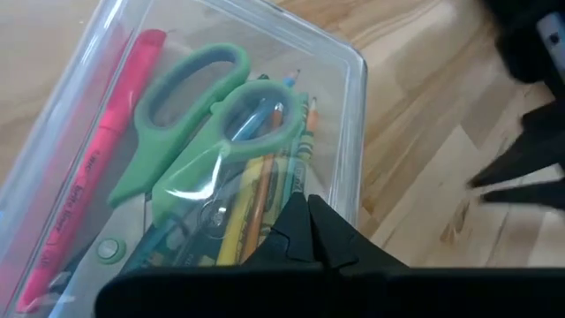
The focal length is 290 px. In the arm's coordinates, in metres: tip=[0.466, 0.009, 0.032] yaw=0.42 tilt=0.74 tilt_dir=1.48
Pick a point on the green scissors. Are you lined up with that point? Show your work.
Green scissors: at (169, 176)
Where the gripper would land if lowered straight down: (284, 216)
Error right in the picture ≈ -0.051 m
Error up in the picture ≈ 0.013 m
Picture right, in the arm's axes = (cos(yaw), sin(yaw)) = (cos(0.42), sin(0.42)) = (0.913, 0.408)
Picture up, in the arm's axes = (-sin(yaw), cos(yaw)) = (-0.408, 0.913)
Move = error right · picture right + error up · picture up = -0.051 · (0.913, 0.408) + 0.013 · (-0.408, 0.913) = (-0.052, -0.009) m
Target = tip + move = (0.466, 0.009) + (-0.052, -0.009) = (0.414, 0.000) m
Length of the move = √((-0.052)² + (-0.009)²) = 0.053 m
Lined up (within 0.02 m)? 0.053 ≥ 0.02, so no
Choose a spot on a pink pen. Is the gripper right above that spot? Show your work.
Pink pen: at (115, 124)
Where the gripper would land if lowered straight down: (284, 216)
Error right in the picture ≈ -0.074 m
Error up in the picture ≈ 0.033 m
Picture right, in the arm's axes = (cos(yaw), sin(yaw)) = (cos(0.42), sin(0.42)) = (0.913, 0.408)
Picture up, in the arm's axes = (-sin(yaw), cos(yaw)) = (-0.408, 0.913)
Move = error right · picture right + error up · picture up = -0.074 · (0.913, 0.408) + 0.033 · (-0.408, 0.913) = (-0.081, 0.000) m
Target = tip + move = (0.466, 0.009) + (-0.081, 0.000) = (0.385, 0.009) m
Length of the move = √((-0.081)² + 0.000²) = 0.081 m
Lined up (within 0.02 m)? 0.081 ≥ 0.02, so no
